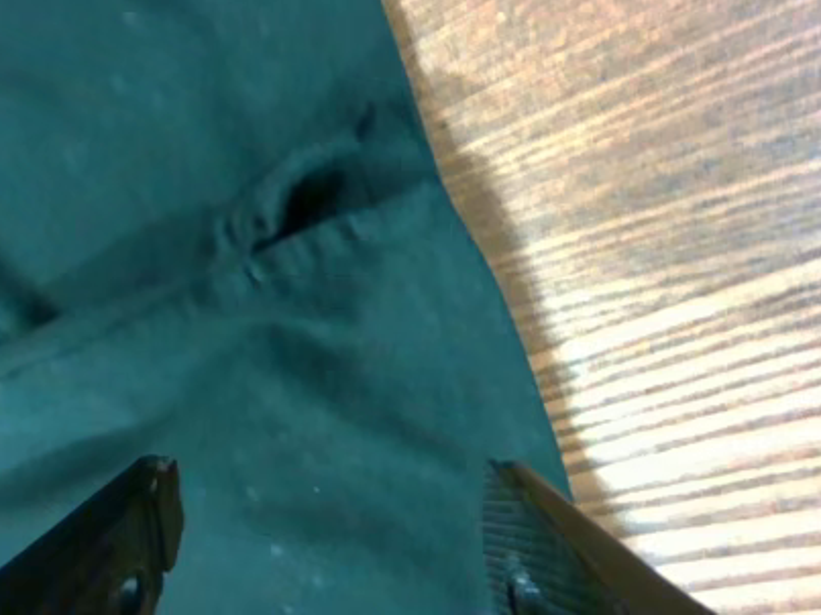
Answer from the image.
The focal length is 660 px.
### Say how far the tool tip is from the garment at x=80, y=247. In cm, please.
13.2

